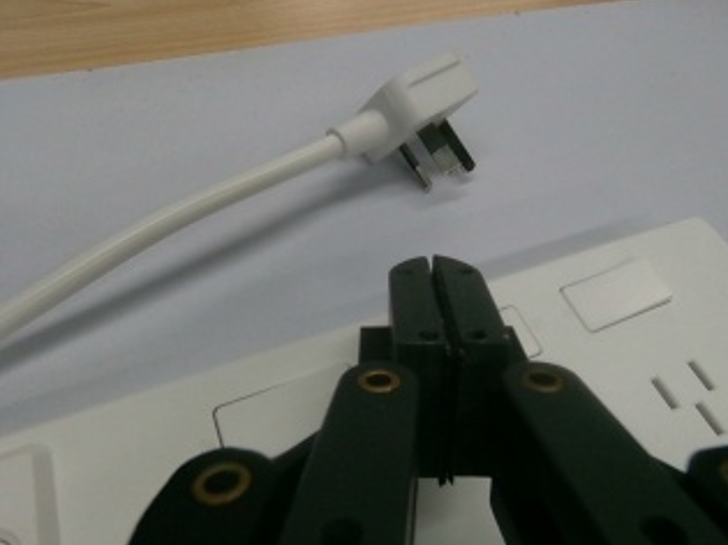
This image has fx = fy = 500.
What's farther from the viewpoint: the white plug seen at 421,114 or the point at 474,435?
=> Probably the white plug seen at 421,114.
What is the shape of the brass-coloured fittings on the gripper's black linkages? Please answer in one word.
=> Round
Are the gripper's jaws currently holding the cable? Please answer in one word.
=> No
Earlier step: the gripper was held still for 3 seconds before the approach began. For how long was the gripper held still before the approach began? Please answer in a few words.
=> 3 seconds
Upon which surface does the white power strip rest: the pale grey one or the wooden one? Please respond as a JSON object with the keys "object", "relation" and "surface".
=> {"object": "white power strip", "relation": "on", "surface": "pale grey surface"}
